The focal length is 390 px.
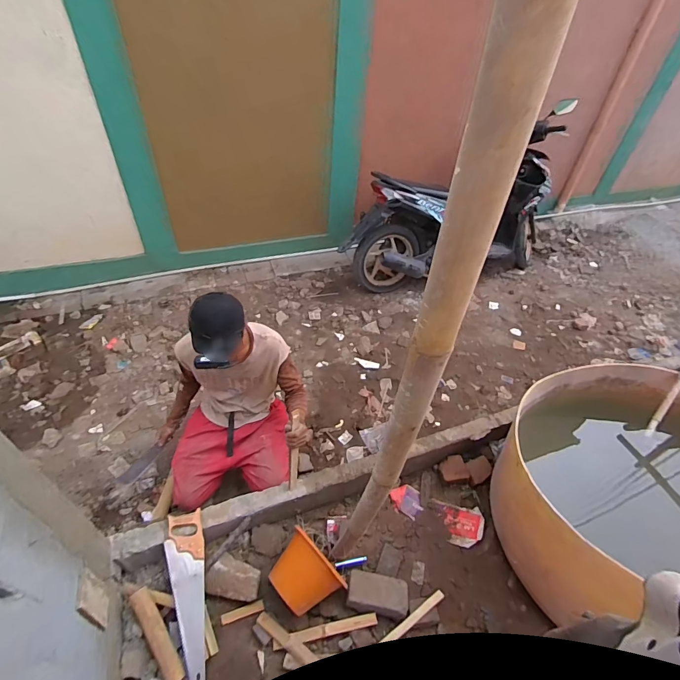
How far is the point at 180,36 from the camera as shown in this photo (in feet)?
6.315

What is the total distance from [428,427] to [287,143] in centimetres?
193.9

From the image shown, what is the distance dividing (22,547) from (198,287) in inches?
81.28

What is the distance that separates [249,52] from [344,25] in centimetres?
53.7

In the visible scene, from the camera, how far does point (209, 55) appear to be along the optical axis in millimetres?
2031

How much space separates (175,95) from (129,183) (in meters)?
0.553

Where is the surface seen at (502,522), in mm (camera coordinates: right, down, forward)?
(589, 662, 1412)

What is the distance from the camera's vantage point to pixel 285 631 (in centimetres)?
123.5

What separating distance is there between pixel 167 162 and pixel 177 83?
0.415m

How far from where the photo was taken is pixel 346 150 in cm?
257.2

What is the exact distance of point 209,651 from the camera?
1.179 meters

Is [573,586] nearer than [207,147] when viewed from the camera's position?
Yes

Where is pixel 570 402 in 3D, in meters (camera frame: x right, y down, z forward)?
(1.013, 0.276, 1.711)

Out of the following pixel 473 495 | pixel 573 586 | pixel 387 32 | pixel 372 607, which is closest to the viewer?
pixel 573 586

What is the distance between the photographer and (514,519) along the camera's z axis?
129.0cm

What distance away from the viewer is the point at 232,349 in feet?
4.072

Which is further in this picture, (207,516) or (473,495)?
(473,495)

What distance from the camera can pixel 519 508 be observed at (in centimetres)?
124.7

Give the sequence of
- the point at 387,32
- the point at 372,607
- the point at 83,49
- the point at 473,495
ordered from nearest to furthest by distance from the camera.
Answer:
1. the point at 372,607
2. the point at 473,495
3. the point at 83,49
4. the point at 387,32

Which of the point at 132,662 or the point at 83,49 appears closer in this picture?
the point at 132,662

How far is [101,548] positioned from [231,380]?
65.2 cm

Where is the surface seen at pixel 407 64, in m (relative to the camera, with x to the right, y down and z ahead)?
(0.405, -1.658, 2.345)

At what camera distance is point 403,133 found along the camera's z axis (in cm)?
259.1
